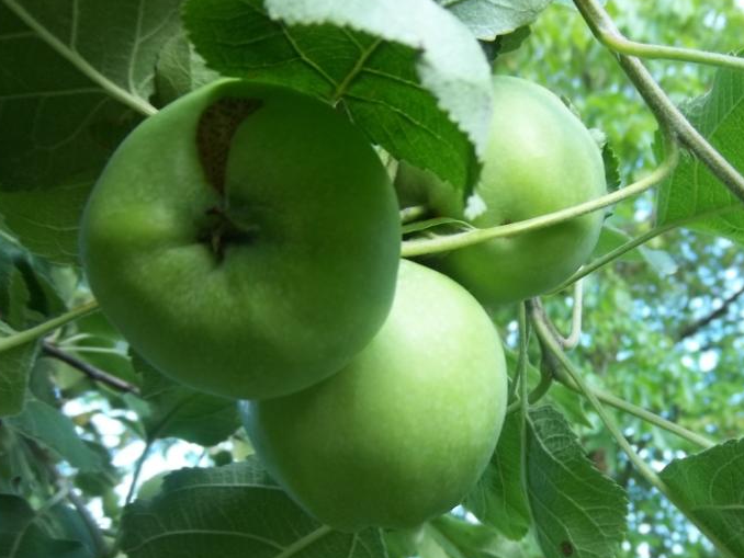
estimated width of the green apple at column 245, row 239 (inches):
2
